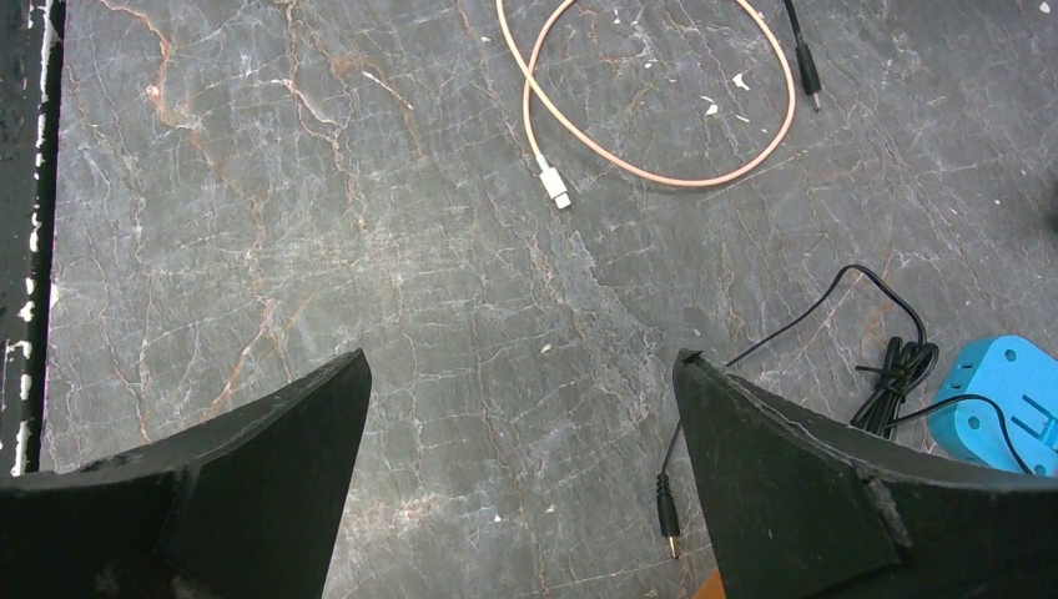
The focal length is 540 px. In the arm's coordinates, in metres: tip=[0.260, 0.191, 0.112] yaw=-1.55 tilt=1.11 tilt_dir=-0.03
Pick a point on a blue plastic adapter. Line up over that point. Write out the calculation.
Blue plastic adapter: at (1004, 371)
Spot straight below the gripper: (499, 385)
Error right in the picture ≈ 0.239 m
Error up in the picture ≈ 0.005 m
Picture right, in the arm's axes = (cos(yaw), sin(yaw)) = (cos(-1.55), sin(-1.55)) = (0.021, -1.000)
Picture up, in the arm's axes = (-sin(yaw), cos(yaw)) = (1.000, 0.021)
Move = error right * picture right + error up * picture up = 0.239 * (0.021, -1.000) + 0.005 * (1.000, 0.021) = (0.010, -0.239) m
New position = tip + move = (0.260, 0.191) + (0.010, -0.239) = (0.270, -0.048) m
Length of the move = sqrt(0.010^2 + (-0.239)^2) = 0.239 m
Lined up before the move (within 0.02 m)? 0.239 >= 0.02, so no
